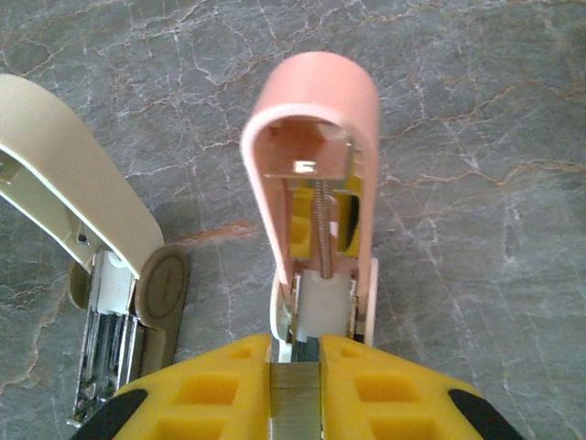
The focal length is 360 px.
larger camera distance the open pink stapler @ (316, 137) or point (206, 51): point (206, 51)
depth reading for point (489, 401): 10 centimetres
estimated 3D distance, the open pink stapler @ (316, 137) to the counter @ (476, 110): 8 centimetres
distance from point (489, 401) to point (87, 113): 18 centimetres
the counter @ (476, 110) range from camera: 11 centimetres
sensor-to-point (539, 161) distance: 11 centimetres
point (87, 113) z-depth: 15 centimetres
